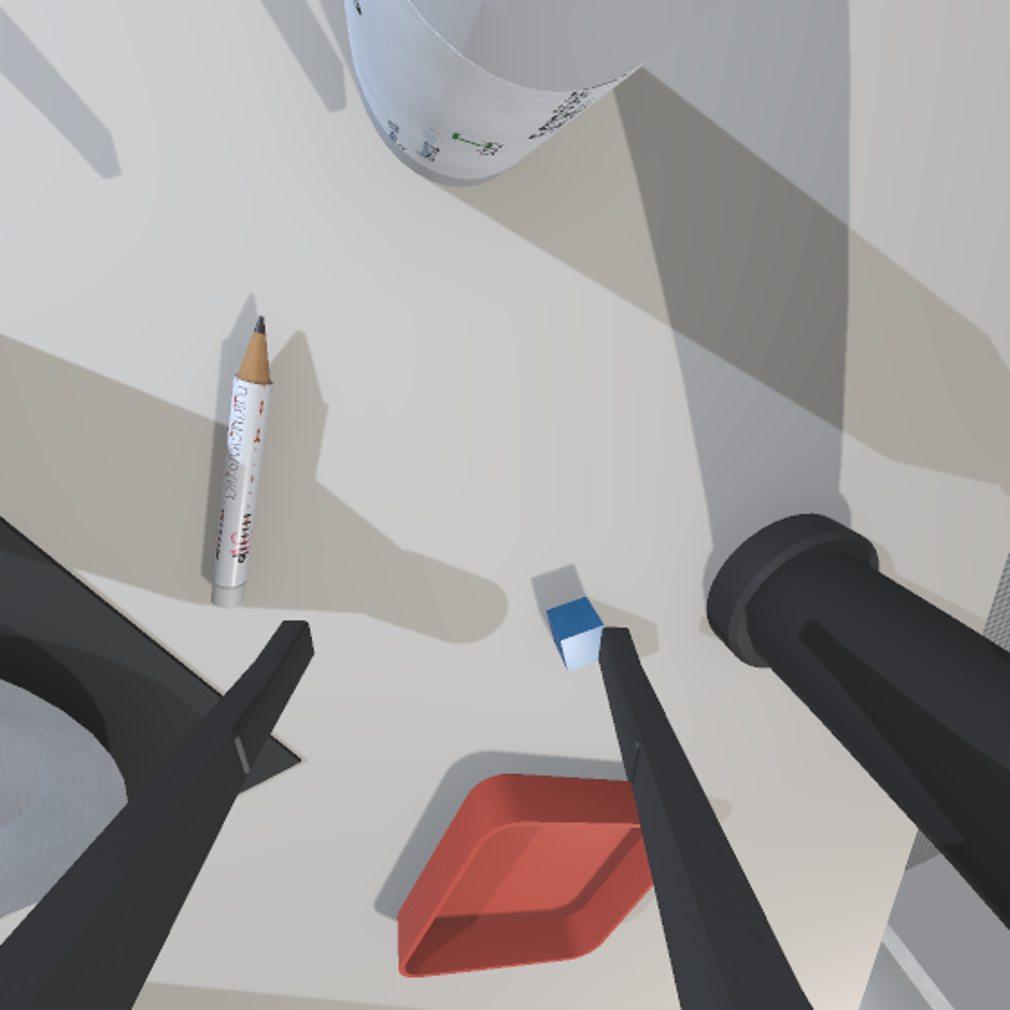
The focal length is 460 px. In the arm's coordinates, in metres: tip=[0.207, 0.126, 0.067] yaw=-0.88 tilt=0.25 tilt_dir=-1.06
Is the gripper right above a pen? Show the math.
Pen: pixel (242, 471)
Where the gripper would land: (421, 468)
Error right in the picture ≈ -0.060 m
Error up in the picture ≈ 0.008 m
Picture right, in the arm's axes = (cos(yaw), sin(yaw)) = (cos(-0.88), sin(-0.88)) = (0.637, -0.771)
Picture up, in the arm's axes = (-sin(yaw), cos(yaw)) = (0.771, 0.637)
Move = error right × picture right + error up × picture up = -0.060 × (0.637, -0.771) + 0.008 × (0.771, 0.637) = (-0.032, 0.051) m
New position = tip + move = (0.207, 0.126) + (-0.032, 0.051) = (0.175, 0.177) m
Distance to move = √((-0.032)² + 0.051²) = 0.060 m
Lined up (within 0.02 m)? 0.060 ≥ 0.02, so no
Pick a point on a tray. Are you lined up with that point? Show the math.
Tray: pixel (525, 877)
Where the gripper would land: (421, 468)
Error right in the picture ≈ 0.054 m
Error up in the picture ≈ -0.324 m
Picture right, in the arm's axes = (cos(yaw), sin(yaw)) = (cos(-0.88), sin(-0.88)) = (0.637, -0.771)
Picture up, in the arm's axes = (-sin(yaw), cos(yaw)) = (0.771, 0.637)
Move = error right × picture right + error up × picture up = 0.054 × (0.637, -0.771) + (-0.324) × (0.771, 0.637) = (-0.215, -0.248) m
New position = tip + move = (0.207, 0.126) + (-0.215, -0.248) = (-0.008, -0.122) m
Distance to move = √((-0.215)² + (-0.248)²) = 0.328 m
Lined up (within 0.02 m)? 0.328 ≥ 0.02, so no
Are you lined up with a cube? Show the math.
Cube: pixel (576, 632)
Where the gripper would land: (421, 468)
Error right in the picture ≈ 0.064 m
Error up in the picture ≈ -0.078 m
Picture right, in the arm's axes = (cos(yaw), sin(yaw)) = (cos(-0.88), sin(-0.88)) = (0.637, -0.771)
Picture up, in the arm's axes = (-sin(yaw), cos(yaw)) = (0.771, 0.637)
Move = error right × picture right + error up × picture up = 0.064 × (0.637, -0.771) + (-0.078) × (0.771, 0.637) = (-0.019, -0.099) m
New position = tip + move = (0.207, 0.126) + (-0.019, -0.099) = (0.188, 0.027) m
Distance to move = √((-0.019)² + (-0.099)²) = 0.101 m
Lined up (within 0.02 m)? 0.101 ≥ 0.02, so no
